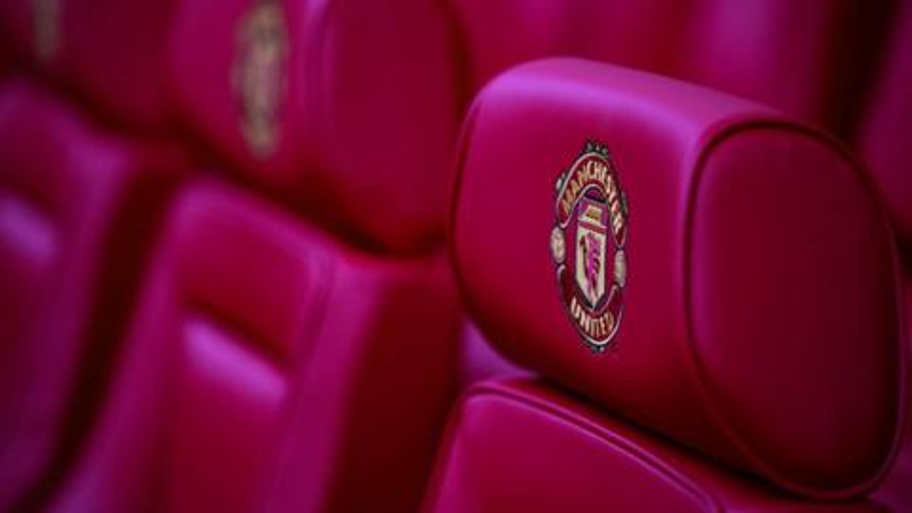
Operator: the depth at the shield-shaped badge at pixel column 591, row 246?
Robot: 1063 millimeters
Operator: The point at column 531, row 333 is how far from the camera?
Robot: 1136 millimeters
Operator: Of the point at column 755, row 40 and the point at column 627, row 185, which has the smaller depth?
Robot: the point at column 627, row 185
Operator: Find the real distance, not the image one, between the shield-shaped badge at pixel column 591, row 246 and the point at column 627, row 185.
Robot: 52 millimeters
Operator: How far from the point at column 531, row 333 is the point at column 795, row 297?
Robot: 206 millimeters
